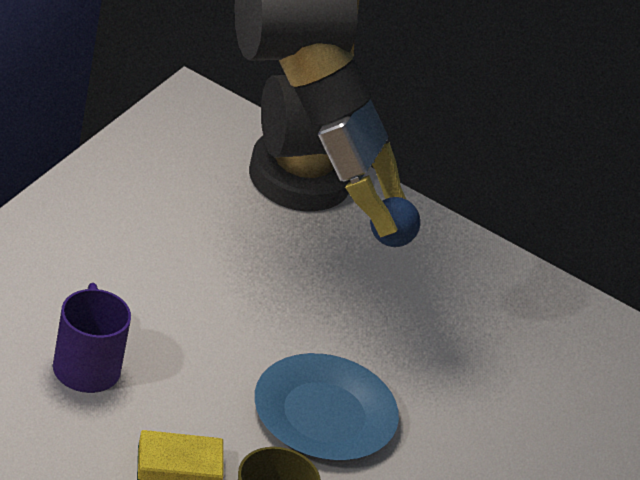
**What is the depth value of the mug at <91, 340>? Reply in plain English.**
240 cm, roughly.

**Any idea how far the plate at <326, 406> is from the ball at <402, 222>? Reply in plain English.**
Just about 23 cm.

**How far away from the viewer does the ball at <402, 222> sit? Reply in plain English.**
It's about 247 cm away.

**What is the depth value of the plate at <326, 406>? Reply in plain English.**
It's about 251 cm away.

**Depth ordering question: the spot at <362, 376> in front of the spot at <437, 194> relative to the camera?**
yep

